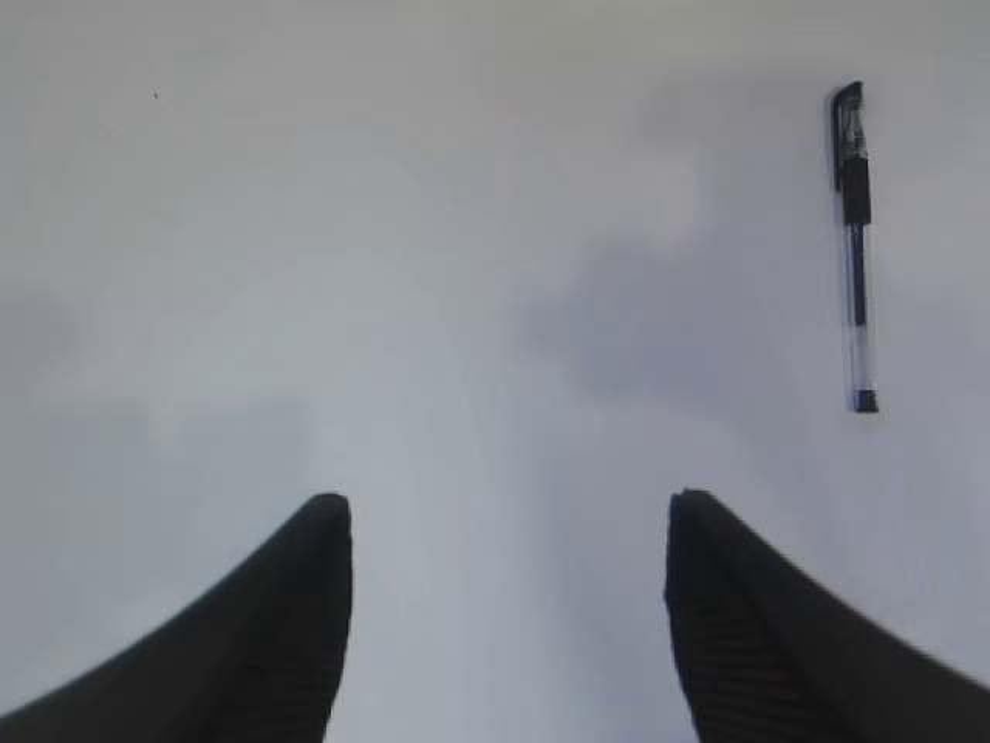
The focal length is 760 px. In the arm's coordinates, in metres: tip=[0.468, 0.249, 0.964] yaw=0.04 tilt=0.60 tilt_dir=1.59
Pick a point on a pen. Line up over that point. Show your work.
Pen: at (854, 249)
Where the gripper would land: (497, 535)
Offset right in the image ≈ 0.154 m
Offset up in the image ≈ 0.123 m
Image right, in the arm's axes = (cos(yaw), sin(yaw)) = (cos(0.04), sin(0.04)) = (0.999, 0.040)
Image up, in the arm's axes = (-sin(yaw), cos(yaw)) = (-0.040, 0.999)
Move = offset right × image right + offset up × image up = 0.154 × (0.999, 0.040) + 0.123 × (-0.040, 0.999) = (0.149, 0.129) m
Goal = tip + move = (0.468, 0.249) + (0.149, 0.129) = (0.617, 0.378) m
Length of the move = √(0.149² + 0.129²) = 0.197 m
Lined up before moving (within 0.02 m)? 0.197 ≥ 0.02, so no
